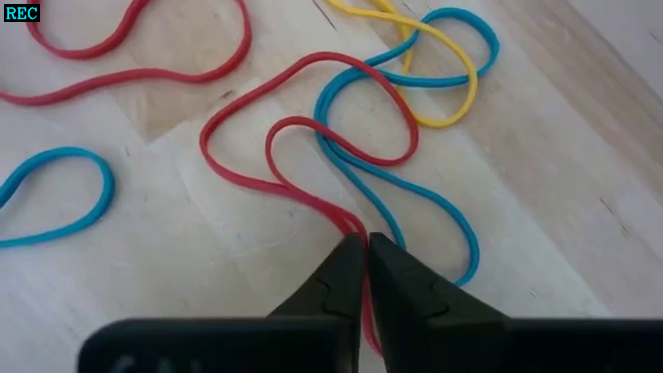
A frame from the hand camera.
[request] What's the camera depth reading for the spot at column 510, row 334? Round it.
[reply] 0.03 m
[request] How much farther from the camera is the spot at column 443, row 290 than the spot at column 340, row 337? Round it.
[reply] 0.03 m
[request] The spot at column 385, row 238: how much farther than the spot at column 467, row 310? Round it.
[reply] 0.04 m
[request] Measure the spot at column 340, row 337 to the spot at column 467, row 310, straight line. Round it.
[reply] 0.03 m
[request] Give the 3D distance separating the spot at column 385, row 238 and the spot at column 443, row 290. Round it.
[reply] 0.03 m
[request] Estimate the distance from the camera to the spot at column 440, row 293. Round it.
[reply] 0.07 m
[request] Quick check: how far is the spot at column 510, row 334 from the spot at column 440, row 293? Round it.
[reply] 0.03 m
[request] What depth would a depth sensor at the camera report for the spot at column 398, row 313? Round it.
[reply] 0.07 m
